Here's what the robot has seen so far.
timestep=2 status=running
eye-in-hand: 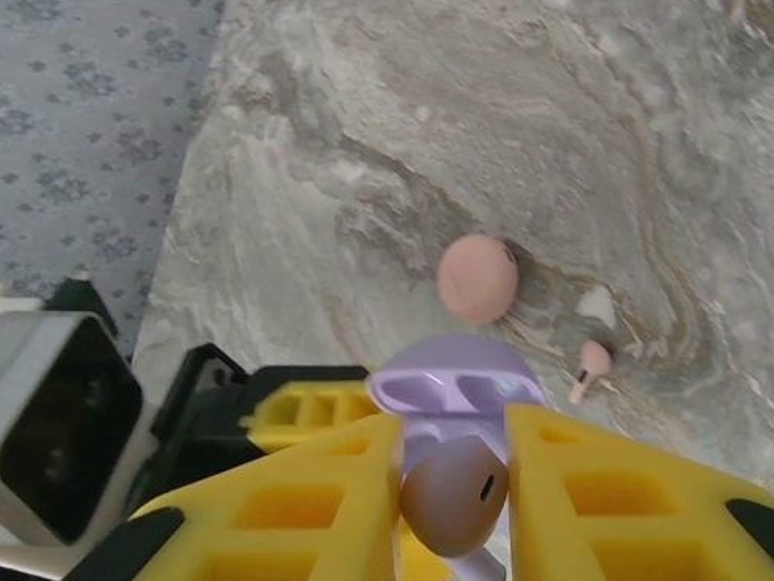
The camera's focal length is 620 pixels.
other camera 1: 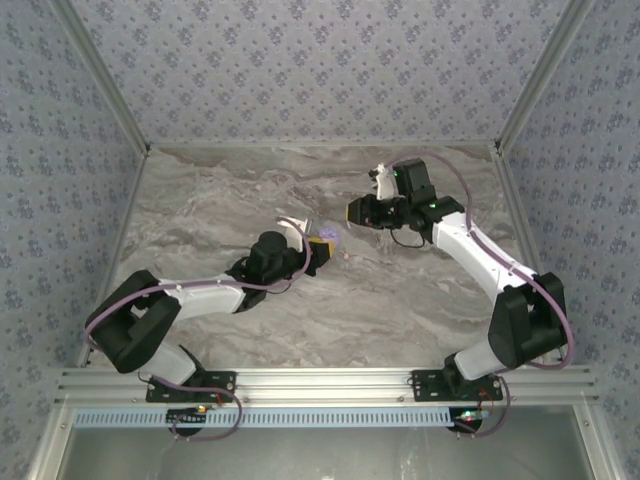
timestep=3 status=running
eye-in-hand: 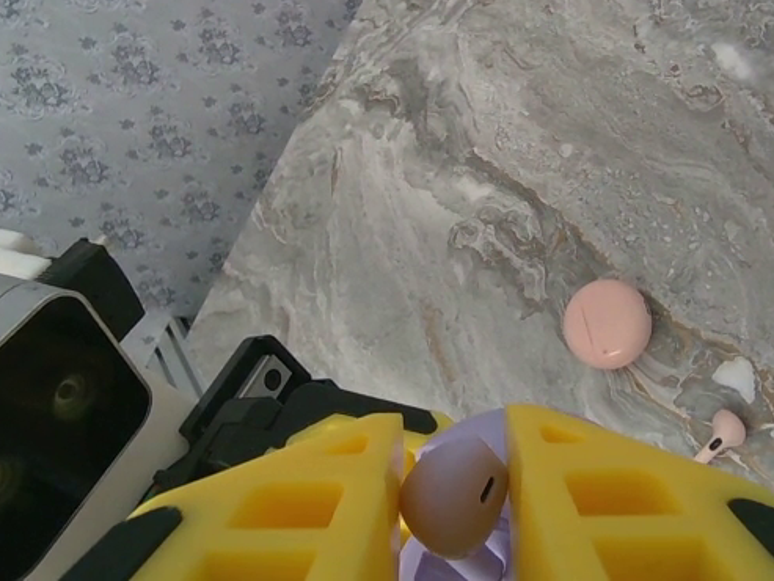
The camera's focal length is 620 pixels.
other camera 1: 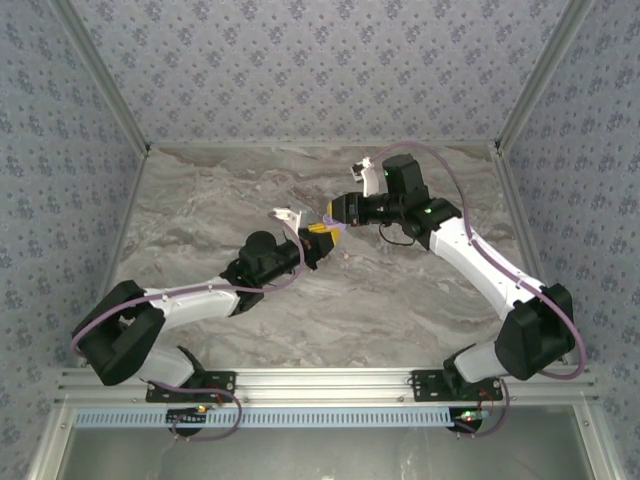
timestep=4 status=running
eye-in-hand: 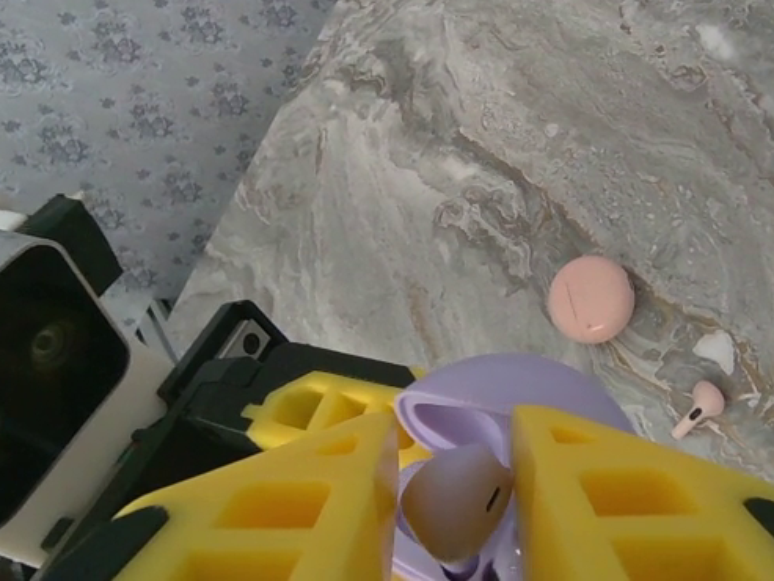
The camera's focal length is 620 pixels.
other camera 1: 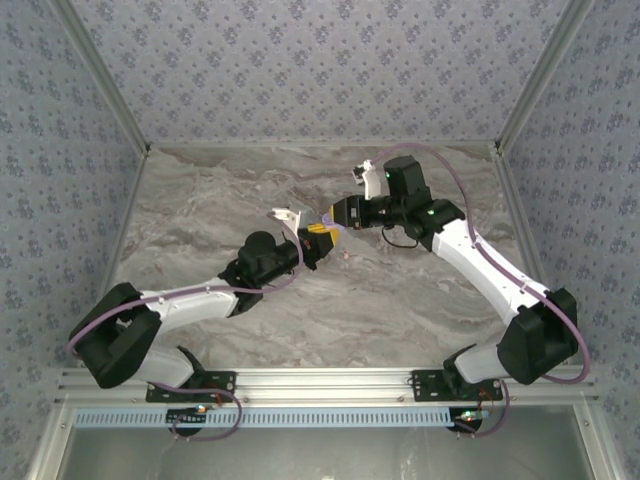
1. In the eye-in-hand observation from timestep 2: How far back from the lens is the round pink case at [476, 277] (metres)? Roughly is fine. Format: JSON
{"value_m": 0.33}
